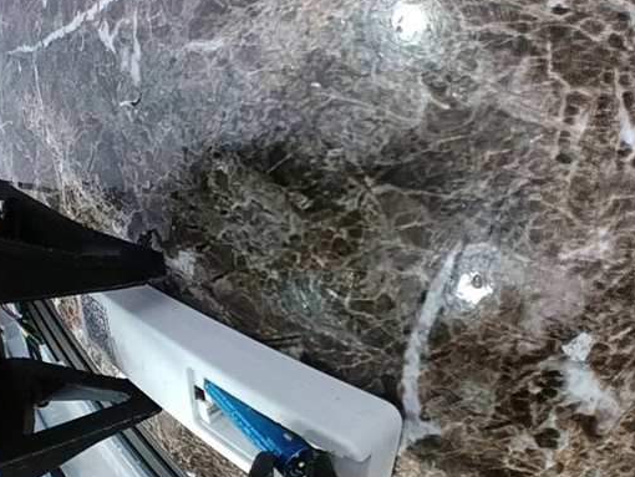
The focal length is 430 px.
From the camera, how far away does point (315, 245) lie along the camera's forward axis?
10.3 cm

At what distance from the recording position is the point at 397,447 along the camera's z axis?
0.331ft

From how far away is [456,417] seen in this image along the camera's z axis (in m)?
0.089

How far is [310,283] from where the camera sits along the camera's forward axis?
10.7 cm

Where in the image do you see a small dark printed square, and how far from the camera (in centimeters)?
(96, 316), 15.7 centimeters

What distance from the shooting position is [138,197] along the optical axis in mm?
152

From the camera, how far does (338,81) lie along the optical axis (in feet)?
0.289

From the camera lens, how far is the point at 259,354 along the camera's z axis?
4.50 inches

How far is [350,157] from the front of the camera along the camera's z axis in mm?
91

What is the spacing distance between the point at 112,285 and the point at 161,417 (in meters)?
0.106

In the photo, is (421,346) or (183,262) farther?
(183,262)

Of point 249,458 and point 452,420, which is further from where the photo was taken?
point 249,458

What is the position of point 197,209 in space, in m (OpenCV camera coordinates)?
(-0.038, -0.009, 0.130)

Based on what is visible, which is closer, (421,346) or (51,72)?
(421,346)

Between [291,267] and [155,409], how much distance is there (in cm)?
10.2

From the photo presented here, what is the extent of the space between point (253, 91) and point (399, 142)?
43mm

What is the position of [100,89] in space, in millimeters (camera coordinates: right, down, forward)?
(-90, -64, 156)

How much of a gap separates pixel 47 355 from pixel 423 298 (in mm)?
379
